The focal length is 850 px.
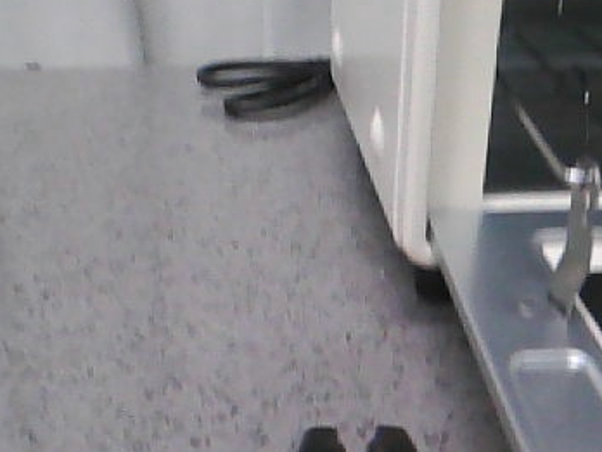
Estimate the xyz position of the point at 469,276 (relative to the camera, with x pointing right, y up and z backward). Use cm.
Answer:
(4.6, -1.4, -22.9)

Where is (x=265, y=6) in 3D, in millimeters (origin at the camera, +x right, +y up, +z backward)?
(-23, 144, -568)

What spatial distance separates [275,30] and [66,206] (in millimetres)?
250

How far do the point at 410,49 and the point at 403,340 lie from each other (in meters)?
0.09

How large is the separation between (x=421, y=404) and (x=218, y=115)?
274 mm

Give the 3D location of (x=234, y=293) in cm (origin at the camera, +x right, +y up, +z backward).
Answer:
(-2.3, -2.4, -30.2)

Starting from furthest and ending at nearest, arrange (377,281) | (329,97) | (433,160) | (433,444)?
(329,97), (377,281), (433,160), (433,444)

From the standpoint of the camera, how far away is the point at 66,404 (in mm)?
249

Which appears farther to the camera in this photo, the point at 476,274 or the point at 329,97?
the point at 329,97

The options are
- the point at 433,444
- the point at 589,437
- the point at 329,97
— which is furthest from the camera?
the point at 329,97

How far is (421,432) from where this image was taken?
0.758 feet

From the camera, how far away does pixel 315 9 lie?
1.854ft

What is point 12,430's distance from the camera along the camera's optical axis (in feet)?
0.79

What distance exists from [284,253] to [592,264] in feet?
0.43

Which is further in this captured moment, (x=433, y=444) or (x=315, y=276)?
(x=315, y=276)

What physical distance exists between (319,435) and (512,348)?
10.4cm

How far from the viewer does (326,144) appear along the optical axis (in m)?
0.43

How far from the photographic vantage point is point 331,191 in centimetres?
38.1

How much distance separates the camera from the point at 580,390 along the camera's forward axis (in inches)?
7.44

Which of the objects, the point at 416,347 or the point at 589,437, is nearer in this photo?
the point at 589,437

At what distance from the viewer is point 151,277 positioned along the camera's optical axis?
1.030ft

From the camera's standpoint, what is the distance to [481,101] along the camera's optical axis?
9.56 inches

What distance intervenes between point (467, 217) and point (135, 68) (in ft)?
1.19
